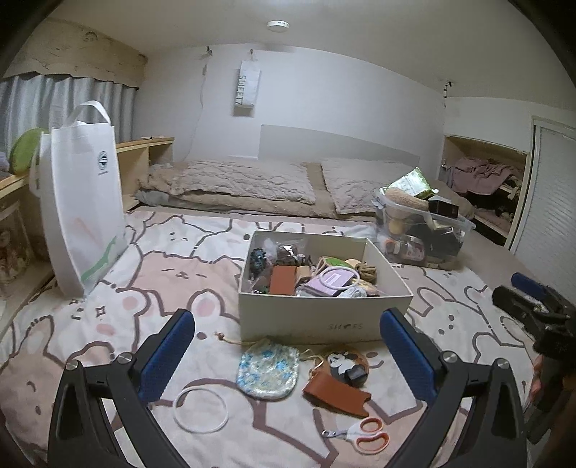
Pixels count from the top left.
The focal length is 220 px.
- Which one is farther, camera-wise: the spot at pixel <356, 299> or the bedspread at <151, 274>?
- the bedspread at <151, 274>
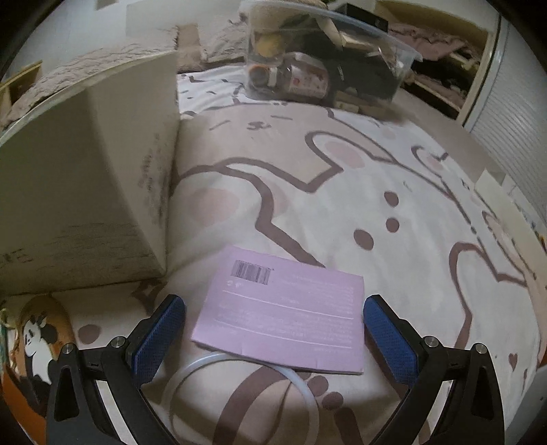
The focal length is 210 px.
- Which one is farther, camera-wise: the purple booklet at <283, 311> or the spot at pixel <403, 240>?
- the spot at pixel <403, 240>
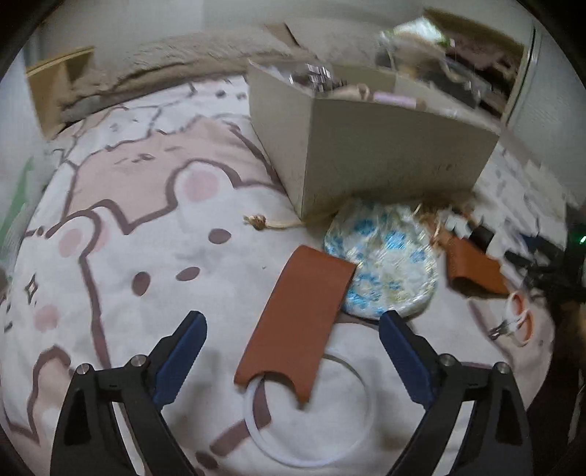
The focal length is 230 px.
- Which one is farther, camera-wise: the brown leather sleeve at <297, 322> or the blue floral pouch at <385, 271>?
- the blue floral pouch
